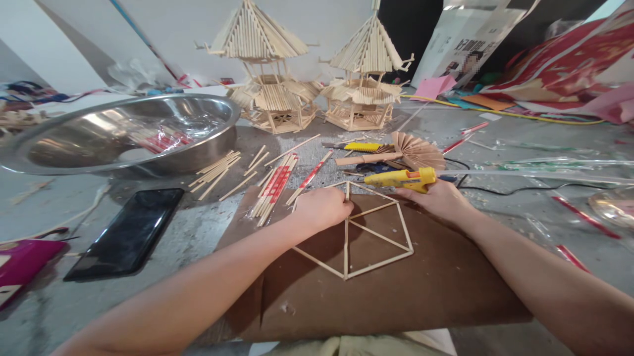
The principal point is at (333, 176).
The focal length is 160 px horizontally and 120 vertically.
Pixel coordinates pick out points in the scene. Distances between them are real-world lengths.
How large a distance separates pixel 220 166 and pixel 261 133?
168 millimetres

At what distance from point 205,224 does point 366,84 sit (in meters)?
0.568

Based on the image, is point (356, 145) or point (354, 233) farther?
point (356, 145)

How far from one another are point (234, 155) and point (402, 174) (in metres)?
0.361

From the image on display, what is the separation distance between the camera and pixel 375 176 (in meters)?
0.259

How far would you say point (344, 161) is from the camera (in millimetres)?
307

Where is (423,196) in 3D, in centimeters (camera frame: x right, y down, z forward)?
(13.2, 3.9, 23.0)

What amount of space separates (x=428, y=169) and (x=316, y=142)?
28.6cm

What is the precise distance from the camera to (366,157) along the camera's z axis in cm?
31.5

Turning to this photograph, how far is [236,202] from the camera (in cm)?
28.5

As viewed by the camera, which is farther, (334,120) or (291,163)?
(334,120)

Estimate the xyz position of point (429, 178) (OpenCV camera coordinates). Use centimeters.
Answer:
(13.3, 0.3, 21.6)

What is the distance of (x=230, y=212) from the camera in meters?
0.272

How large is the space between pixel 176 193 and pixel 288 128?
316 mm

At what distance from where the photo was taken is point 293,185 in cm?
31.2

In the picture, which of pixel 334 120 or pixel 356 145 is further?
pixel 334 120

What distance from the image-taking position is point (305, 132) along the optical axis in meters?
0.448

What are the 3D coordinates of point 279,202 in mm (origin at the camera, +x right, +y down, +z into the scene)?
(-96, 62, 280)

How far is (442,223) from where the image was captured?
256 millimetres

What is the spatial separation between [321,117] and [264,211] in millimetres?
411

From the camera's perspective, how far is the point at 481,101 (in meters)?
0.588

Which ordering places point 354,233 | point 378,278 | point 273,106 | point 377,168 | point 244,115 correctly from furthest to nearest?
point 244,115 → point 273,106 → point 377,168 → point 354,233 → point 378,278

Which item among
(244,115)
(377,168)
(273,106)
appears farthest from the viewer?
(244,115)
